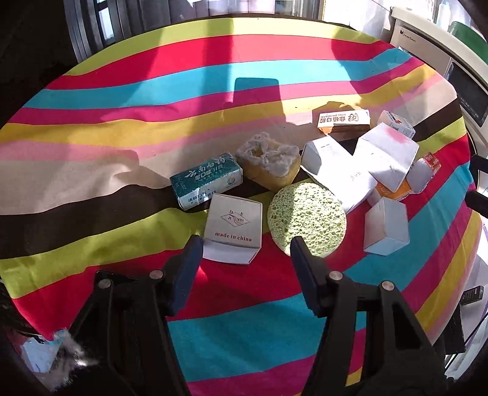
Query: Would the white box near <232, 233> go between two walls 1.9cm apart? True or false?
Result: false
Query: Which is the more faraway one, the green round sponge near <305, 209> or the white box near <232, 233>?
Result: the green round sponge
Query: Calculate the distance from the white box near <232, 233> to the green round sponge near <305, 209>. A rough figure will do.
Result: approximately 8cm
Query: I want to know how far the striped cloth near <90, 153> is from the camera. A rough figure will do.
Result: approximately 17cm
